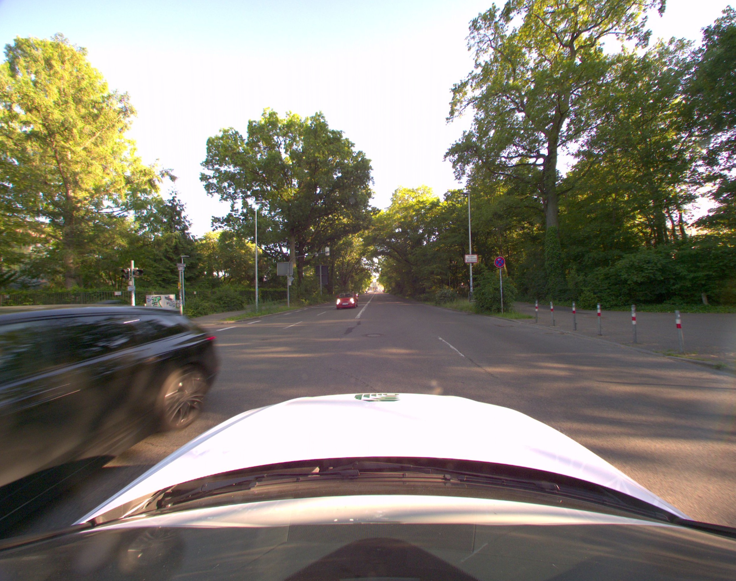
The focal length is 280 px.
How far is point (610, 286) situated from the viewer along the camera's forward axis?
15.9 m

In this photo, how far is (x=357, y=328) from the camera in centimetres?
1067

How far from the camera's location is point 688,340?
23.3ft

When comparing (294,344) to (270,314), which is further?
(270,314)

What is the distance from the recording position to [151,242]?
21.1 meters

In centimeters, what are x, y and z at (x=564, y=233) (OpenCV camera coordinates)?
(1415, -408, 2032)

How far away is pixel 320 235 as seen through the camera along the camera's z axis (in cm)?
3372

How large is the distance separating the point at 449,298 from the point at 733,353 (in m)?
19.6

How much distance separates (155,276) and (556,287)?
3285 cm

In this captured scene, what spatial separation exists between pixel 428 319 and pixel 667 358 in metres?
8.77

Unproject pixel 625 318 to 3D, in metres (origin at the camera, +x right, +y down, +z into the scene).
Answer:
(10.71, 1.26, 11.71)

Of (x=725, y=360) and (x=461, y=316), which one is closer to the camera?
(x=725, y=360)

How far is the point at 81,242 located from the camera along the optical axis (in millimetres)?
19251

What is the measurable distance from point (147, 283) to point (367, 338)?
25.4 meters

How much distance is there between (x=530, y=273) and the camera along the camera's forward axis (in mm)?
22899

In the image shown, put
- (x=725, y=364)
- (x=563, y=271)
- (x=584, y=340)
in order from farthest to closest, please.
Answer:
(x=563, y=271), (x=584, y=340), (x=725, y=364)

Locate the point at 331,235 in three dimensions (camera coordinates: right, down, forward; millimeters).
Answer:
(-5127, -6379, 33598)

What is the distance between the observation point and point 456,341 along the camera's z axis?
7.90 m

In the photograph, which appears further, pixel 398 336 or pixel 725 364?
pixel 398 336

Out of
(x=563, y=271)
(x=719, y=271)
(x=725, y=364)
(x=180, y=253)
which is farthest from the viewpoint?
(x=180, y=253)

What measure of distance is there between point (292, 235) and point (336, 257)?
92.0ft

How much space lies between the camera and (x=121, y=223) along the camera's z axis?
20.6 metres

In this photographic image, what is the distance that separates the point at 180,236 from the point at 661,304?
3652cm
